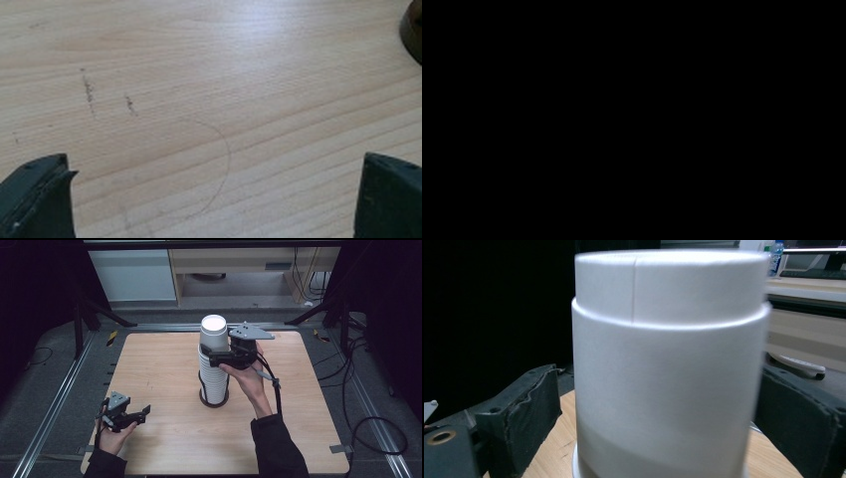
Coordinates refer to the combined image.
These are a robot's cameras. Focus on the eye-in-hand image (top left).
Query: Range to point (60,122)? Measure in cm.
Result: 20.3cm
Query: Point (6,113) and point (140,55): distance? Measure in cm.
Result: 8.8cm
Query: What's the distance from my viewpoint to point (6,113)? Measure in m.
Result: 0.203m
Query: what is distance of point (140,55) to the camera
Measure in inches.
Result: 9.6in
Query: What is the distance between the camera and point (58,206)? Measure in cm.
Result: 8.2cm
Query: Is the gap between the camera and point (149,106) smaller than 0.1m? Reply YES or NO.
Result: NO
